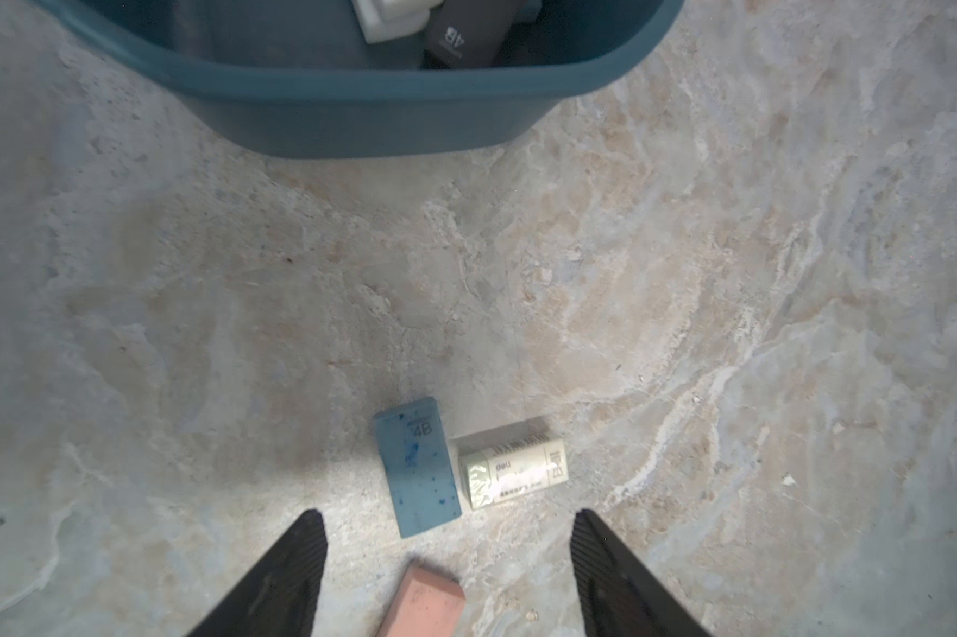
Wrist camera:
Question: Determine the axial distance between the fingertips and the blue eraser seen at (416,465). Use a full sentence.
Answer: For the fingertips to be even with the blue eraser seen at (416,465), the arm must advance 37 mm.

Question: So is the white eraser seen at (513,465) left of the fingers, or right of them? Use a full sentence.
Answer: The side of the gripper that the white eraser seen at (513,465) is on is the right.

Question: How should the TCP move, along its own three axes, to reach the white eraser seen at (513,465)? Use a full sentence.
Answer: The TCP reaches the white eraser seen at (513,465) after a tool-frame translation of 25 mm right, 27 mm down and 42 mm forward.

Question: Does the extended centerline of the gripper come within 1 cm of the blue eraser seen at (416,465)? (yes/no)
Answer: No.

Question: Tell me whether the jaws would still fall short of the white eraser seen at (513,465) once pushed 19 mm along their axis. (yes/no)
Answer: Yes.

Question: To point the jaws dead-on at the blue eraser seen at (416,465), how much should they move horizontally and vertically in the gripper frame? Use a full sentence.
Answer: The alignment correction needed for the blue eraser seen at (416,465) in the gripper's frame is 13 mm left and 21 mm down.

